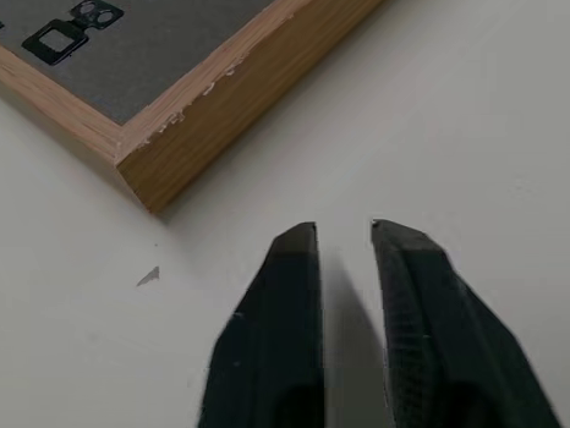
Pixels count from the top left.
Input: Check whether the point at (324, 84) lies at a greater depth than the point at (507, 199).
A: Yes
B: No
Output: A
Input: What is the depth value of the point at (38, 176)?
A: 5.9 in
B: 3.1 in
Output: A
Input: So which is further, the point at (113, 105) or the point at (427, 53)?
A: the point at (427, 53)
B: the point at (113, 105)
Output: A
